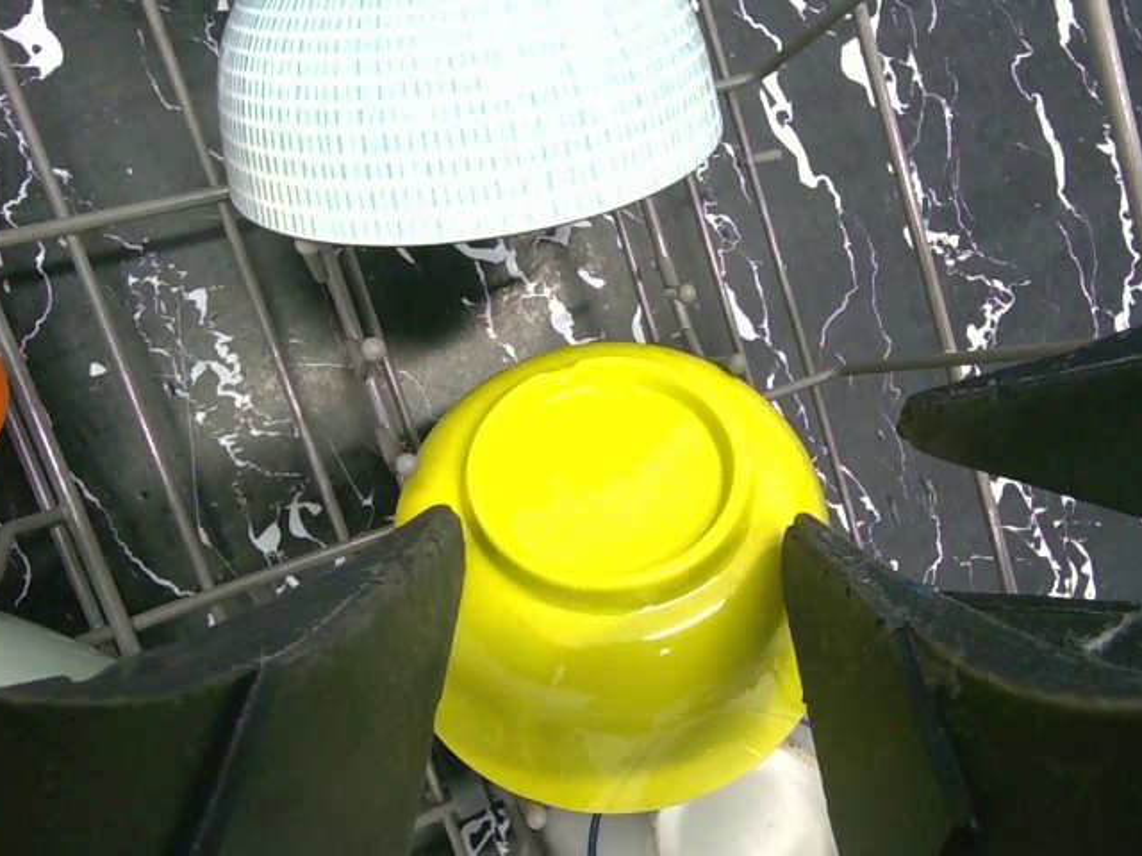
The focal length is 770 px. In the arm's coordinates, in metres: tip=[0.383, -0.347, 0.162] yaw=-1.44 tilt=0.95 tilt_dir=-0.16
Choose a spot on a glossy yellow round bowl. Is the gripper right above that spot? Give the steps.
Glossy yellow round bowl: at (616, 468)
Where the gripper would land: (619, 526)
Offset right in the picture ≈ 0.003 m
Offset up in the picture ≈ 0.011 m
Picture right, in the arm's axes = (cos(yaw), sin(yaw)) = (cos(-1.44), sin(-1.44)) = (0.130, -0.991)
Picture up, in the arm's axes = (-sin(yaw), cos(yaw)) = (0.991, 0.130)
Move = offset right * picture right + offset up * picture up = 0.003 * (0.130, -0.991) + 0.011 * (0.991, 0.130) = (0.011, -0.002) m
New position = tip + move = (0.383, -0.347) + (0.011, -0.002) = (0.394, -0.349) m
Length of the move = sqrt(0.011^2 + (-0.002)^2) = 0.011 m
Lined up (within 0.02 m)? 0.011 < 0.02, so yes
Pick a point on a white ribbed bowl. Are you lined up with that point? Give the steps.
White ribbed bowl: at (438, 120)
Where the gripper would land: (619, 526)
Offset right in the picture ≈ -0.036 m
Offset up in the picture ≈ 0.070 m
Picture right, in the arm's axes = (cos(yaw), sin(yaw)) = (cos(-1.44), sin(-1.44)) = (0.130, -0.991)
Picture up, in the arm's axes = (-sin(yaw), cos(yaw)) = (0.991, 0.130)
Move = offset right * picture right + offset up * picture up = -0.036 * (0.130, -0.991) + 0.070 * (0.991, 0.130) = (0.065, 0.045) m
New position = tip + move = (0.383, -0.347) + (0.065, 0.045) = (0.448, -0.302) m
Length of the move = sqrt(0.065^2 + 0.045^2) = 0.079 m
Lined up (within 0.02 m)? 0.079 >= 0.02, so no
